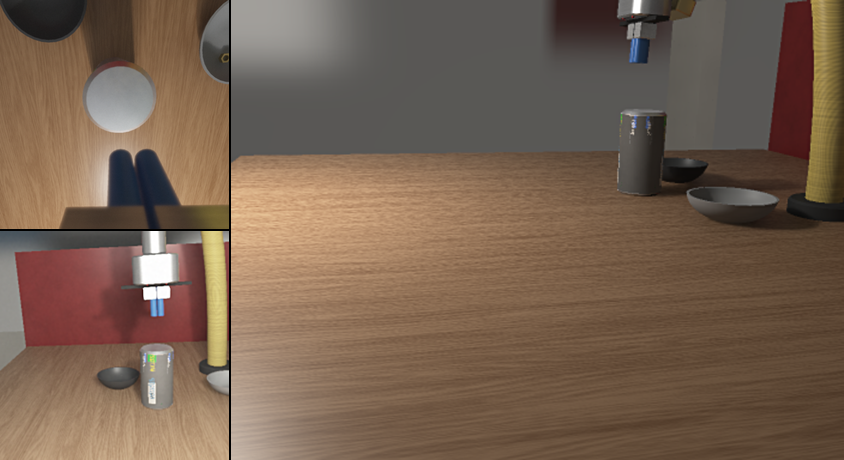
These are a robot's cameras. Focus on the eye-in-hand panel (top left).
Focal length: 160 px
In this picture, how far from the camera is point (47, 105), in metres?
0.263 metres
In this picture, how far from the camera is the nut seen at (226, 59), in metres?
0.239 metres
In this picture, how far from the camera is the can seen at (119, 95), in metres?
0.136 metres
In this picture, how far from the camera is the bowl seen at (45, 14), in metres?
0.212 metres
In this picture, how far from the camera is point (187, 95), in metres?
0.266 metres
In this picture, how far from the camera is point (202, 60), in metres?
0.216 metres
